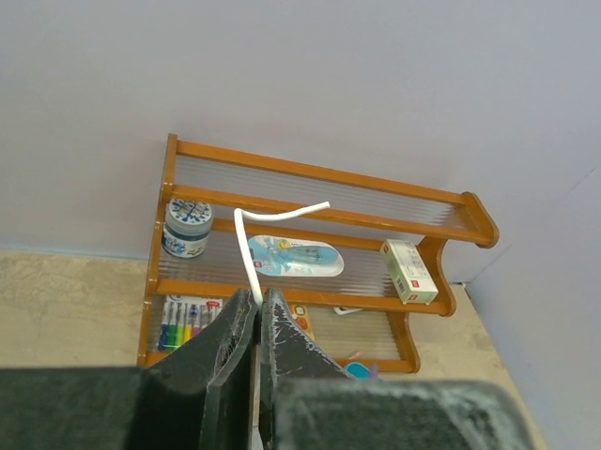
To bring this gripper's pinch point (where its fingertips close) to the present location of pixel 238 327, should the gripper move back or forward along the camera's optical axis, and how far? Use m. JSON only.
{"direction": "back", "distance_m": 0.047}

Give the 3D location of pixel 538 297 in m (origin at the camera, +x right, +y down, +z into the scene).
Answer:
(0.493, 0.151, 0.853)

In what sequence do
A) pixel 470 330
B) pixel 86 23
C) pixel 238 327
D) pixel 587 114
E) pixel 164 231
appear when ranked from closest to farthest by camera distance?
pixel 238 327, pixel 86 23, pixel 164 231, pixel 587 114, pixel 470 330

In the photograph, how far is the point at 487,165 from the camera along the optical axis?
712mm

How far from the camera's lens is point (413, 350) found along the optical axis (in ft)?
2.478

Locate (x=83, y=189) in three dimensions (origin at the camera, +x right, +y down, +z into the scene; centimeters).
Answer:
(-33.0, -5.3, 59.4)

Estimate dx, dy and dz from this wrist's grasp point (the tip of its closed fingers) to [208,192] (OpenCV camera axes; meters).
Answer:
(-0.096, -0.065, 0.335)

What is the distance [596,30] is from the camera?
1.832ft

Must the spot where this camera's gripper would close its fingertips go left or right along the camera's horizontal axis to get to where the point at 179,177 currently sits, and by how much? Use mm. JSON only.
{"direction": "left", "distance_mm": 137}

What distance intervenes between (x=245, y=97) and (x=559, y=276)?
706 mm

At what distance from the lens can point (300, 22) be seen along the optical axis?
0.474 metres

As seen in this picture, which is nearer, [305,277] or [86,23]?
[86,23]

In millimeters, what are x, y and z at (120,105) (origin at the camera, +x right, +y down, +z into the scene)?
(-231, -154, 507)

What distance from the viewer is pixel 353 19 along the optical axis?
1.585 ft

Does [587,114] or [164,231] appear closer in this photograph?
[164,231]

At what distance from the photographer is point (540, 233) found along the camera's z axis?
867mm

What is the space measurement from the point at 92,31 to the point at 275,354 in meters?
0.488

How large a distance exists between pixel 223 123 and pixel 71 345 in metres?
0.398

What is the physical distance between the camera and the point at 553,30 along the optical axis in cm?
54.6

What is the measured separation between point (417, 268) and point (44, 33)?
1.992ft

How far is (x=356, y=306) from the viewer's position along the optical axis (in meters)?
0.619

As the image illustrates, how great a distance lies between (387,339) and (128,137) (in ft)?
1.940

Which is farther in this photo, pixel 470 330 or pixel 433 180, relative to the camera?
pixel 470 330

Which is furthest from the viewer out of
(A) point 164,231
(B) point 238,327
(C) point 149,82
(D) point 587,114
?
(D) point 587,114

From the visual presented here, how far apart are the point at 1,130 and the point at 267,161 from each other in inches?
13.73

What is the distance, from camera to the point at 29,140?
52.0 centimetres

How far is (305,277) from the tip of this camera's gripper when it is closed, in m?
0.485
